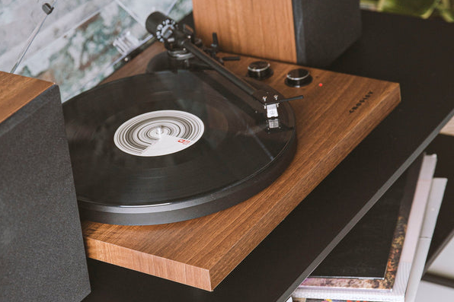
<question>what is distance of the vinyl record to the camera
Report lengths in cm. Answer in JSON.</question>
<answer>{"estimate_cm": 157}</answer>
